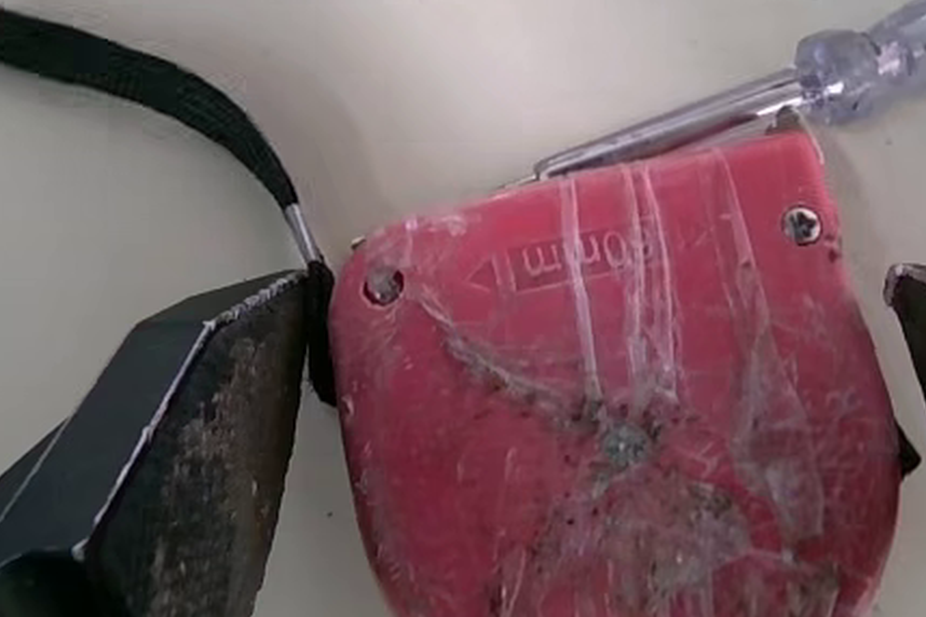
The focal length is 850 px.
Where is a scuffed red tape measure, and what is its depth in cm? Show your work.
Pixel: (618, 462)
Opposite edges: (358, 513), (883, 385)
Size in the image = sqrt((883 - 358)**2 + (513 - 385)**2) = 540 px
True size ~ 5.5 cm
Distance = focal length * true size / size in the image = 850 * 5.5 / 540 = 8.7 cm
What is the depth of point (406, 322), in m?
0.09
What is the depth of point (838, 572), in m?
0.09
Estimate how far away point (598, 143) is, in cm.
11.3
